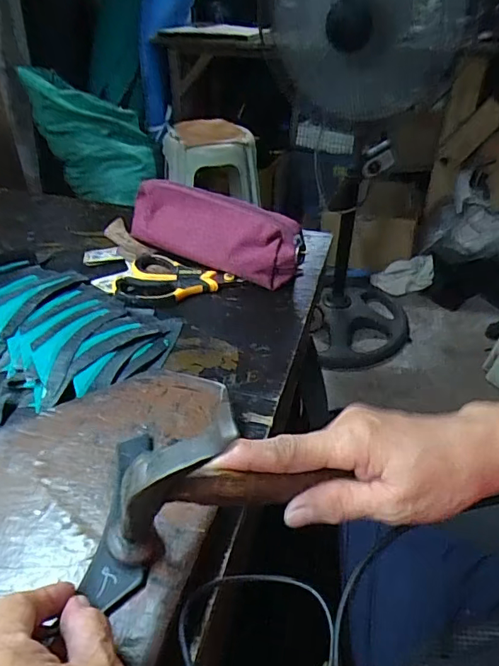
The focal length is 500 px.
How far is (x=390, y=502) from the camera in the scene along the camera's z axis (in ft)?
0.87

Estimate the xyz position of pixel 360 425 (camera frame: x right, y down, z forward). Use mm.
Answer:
(62, 52, 279)

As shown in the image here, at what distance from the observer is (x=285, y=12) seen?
6.566ft

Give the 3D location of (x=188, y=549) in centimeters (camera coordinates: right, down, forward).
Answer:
(-3.6, 12.6, 29.2)

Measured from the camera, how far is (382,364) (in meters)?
1.54

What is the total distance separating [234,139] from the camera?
4.901 ft

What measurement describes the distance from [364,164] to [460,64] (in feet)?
1.53

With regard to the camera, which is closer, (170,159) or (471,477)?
(471,477)

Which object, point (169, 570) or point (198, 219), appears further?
point (198, 219)

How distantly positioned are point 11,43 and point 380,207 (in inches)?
58.93

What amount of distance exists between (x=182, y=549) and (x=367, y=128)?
4.247 feet

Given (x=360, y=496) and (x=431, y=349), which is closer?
(x=360, y=496)

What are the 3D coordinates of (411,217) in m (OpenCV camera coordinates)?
(0.565, -0.402, 1.732)

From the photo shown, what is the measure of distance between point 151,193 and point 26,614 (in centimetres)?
48.1

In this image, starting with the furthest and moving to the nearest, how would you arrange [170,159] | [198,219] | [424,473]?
[170,159] → [198,219] → [424,473]

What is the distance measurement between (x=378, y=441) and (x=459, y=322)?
156.0 centimetres

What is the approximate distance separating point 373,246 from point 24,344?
154.6cm

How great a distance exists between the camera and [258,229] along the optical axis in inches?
20.46

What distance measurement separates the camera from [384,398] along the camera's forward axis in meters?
1.44

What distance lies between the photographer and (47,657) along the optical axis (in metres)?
0.20

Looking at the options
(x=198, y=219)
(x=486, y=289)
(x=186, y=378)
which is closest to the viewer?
(x=186, y=378)

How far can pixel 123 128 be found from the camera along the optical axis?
5.951 ft

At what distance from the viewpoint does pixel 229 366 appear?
0.45 m
